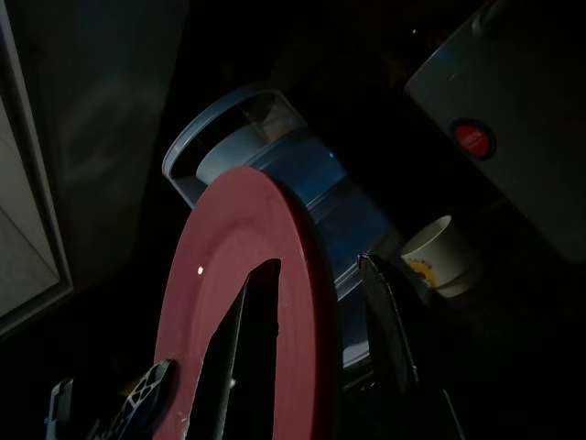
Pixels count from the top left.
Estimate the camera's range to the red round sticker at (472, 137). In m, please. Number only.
0.339
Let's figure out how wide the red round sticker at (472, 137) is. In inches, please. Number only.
0.9
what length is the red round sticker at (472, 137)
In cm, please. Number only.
3.7
